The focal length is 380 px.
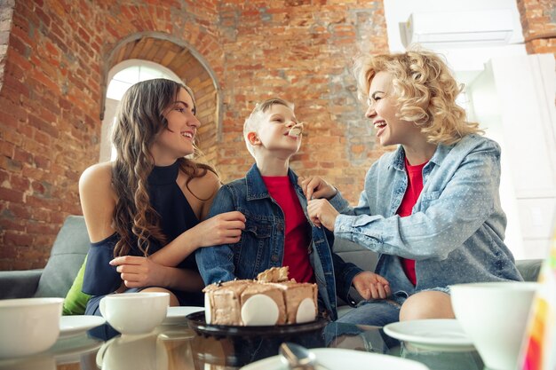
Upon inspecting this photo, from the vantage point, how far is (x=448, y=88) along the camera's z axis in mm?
1350

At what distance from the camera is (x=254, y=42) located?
13.0ft

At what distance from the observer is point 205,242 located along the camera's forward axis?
1.26m

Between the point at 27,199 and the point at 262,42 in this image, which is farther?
the point at 262,42

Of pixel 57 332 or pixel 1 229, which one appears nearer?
pixel 57 332

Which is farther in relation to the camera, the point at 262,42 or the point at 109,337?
the point at 262,42

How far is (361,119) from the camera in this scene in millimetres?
3814

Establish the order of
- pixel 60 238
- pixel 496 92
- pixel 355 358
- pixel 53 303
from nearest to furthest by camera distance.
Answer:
pixel 355 358 → pixel 53 303 → pixel 60 238 → pixel 496 92

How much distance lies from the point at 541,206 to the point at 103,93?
3.96 m

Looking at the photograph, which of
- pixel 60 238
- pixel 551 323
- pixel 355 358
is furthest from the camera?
pixel 60 238

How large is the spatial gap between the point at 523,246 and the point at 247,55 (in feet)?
10.4

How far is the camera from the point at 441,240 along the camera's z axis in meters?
1.04

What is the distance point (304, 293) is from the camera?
0.65 metres

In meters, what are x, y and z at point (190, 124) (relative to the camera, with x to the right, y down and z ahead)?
(-0.37, -0.26, 1.59)

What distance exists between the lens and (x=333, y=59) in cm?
395

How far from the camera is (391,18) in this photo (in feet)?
13.0

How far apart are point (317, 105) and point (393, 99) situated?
256cm

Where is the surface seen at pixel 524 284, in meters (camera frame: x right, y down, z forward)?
(0.29, 0.12, 0.44)

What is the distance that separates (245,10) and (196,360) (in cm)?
410

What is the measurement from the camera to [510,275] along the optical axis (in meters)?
1.15

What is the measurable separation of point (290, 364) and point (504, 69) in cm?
405

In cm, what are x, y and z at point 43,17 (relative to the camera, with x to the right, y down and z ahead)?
(-159, -114, 254)

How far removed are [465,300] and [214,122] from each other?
3661mm
